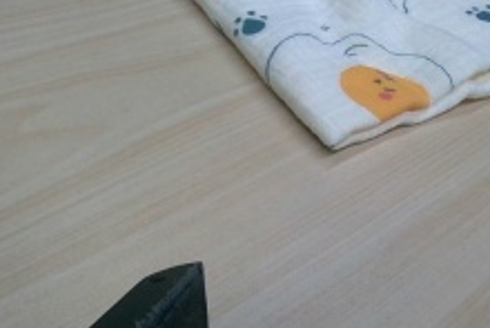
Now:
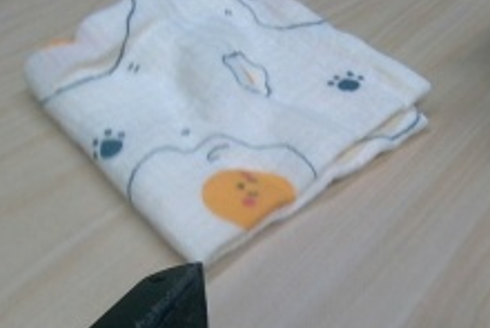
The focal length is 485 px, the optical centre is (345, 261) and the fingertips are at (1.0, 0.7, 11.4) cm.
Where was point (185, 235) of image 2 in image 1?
[322, 111]
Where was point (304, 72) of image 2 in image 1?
out of view
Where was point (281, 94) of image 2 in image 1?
[419, 15]
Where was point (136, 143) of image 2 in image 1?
[279, 26]
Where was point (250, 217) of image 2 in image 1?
[385, 110]
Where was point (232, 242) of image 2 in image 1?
[366, 129]
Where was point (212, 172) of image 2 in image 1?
[350, 65]
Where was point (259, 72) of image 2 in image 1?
out of view
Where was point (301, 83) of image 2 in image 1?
[439, 8]
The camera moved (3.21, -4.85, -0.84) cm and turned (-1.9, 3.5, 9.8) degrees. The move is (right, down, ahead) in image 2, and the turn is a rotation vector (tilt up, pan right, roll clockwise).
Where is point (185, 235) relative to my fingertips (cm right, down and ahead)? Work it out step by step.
Match in image 1: (322, 111)
Lens distortion: small
With the camera's turn undone = (322, 111) rotated by (1.9, -3.5, -9.8) degrees = (265, 101)
Disparity in y = 101 - 235 = -134 px
Pixels from centre = 101 - 261 = -160 px
Depth = (focal length × move down - pixels from centre × move ahead) / disparity = (485 × (-4.85) - (-160) × (-0.84)) / (-134) = (-2352.25 - 134.4) / (-134) = -2486.65 / (-134) = 18.6 cm
Right of the camera = (x - centre x) × depth / focal length = (185 - 345) × 18.6 / 485 = -6.1 cm
Down from the camera = (y - centre y) × depth / focal length = (235 - 261) × 18.6 / 485 = -1.0 cm
From the fingertips = (right, down, depth) - fingertips = (-6.1, -1.0, 18.6) - (1.0, 0.7, 11.4) = (-7.1, -1.7, 7.2) cm
Between the fingers? no
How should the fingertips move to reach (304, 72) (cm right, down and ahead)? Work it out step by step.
Match in image 1: out of view, so can't triangulate
Depth by eye ≈ 25.0 cm
Right of the camera = (x - centre x) × depth / focal length = (304 - 345) × 25.0 / 485 = -2.1 cm
Down from the camera = (y - centre y) × depth / focal length = (72 - 261) × 25.0 / 485 = -9.7 cm
From the fingertips = (right, down, depth) - fingertips = (-2.1, -9.7, 25.0) - (1.0, 0.7, 11.4) = (-3.1, -10.4, 13.6) cm
Between the fingers? no
